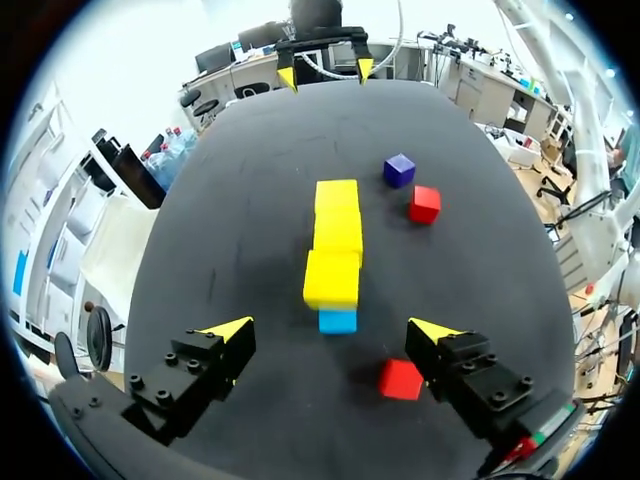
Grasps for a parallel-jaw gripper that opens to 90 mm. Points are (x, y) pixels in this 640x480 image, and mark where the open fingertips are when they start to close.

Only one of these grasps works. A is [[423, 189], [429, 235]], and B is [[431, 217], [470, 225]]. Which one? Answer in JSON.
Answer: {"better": "A", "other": "finger_hits_object"}

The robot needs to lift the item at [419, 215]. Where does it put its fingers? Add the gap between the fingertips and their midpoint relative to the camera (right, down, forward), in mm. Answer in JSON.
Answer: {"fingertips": [[401, 205], [442, 213]], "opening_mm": 54, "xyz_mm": [112, -42, 235]}

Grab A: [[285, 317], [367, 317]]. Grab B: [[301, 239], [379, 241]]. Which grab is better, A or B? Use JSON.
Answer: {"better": "B", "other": "off_balance"}

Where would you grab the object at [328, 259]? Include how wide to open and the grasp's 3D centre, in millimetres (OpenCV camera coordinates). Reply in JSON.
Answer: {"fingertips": [[306, 252], [375, 252]], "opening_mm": 53, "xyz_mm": [8, 6, 159]}

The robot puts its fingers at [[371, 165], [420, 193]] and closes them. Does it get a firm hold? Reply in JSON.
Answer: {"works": true}

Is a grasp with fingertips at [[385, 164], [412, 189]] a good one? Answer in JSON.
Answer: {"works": true}

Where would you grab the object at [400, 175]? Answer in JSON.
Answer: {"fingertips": [[382, 186], [417, 170]]}

